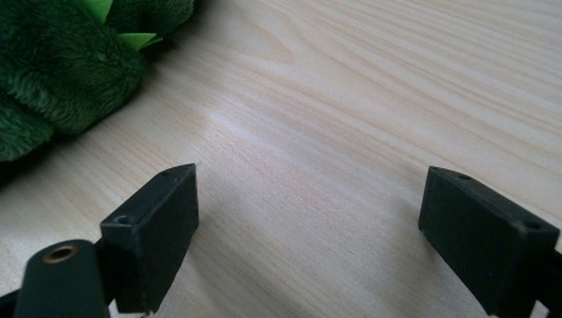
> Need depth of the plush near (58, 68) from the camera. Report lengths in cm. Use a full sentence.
Along the camera's viewing axis, the plush near (58, 68) is 10.3 centimetres out.
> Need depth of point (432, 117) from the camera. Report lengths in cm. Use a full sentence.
Along the camera's viewing axis, point (432, 117) is 12.7 centimetres out.
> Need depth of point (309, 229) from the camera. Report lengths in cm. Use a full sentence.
Along the camera's viewing axis, point (309, 229) is 10.3 centimetres out.
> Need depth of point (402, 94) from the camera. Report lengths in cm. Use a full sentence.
Along the camera's viewing axis, point (402, 94) is 13.3 centimetres out.
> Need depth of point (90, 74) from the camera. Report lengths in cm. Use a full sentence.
Along the camera's viewing axis, point (90, 74) is 11.2 centimetres out.
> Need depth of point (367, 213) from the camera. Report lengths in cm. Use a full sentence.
Along the camera's viewing axis, point (367, 213) is 10.6 centimetres out.
